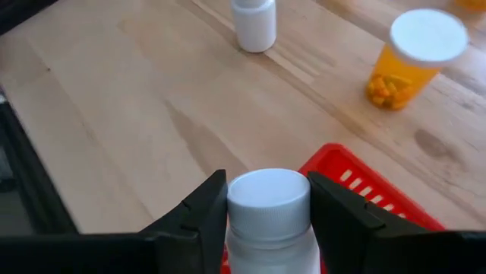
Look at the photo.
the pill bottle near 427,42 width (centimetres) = 4.2
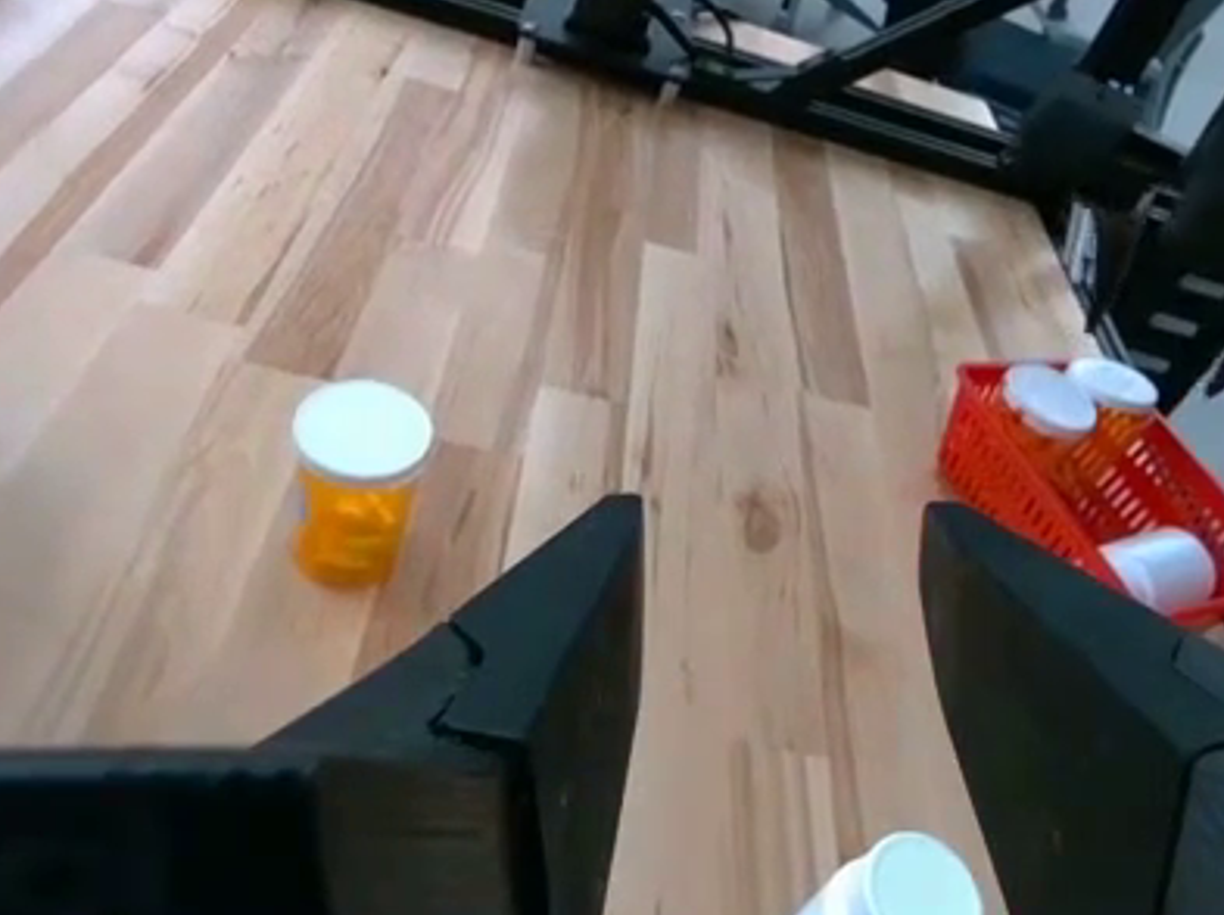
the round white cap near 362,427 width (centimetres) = 4.4
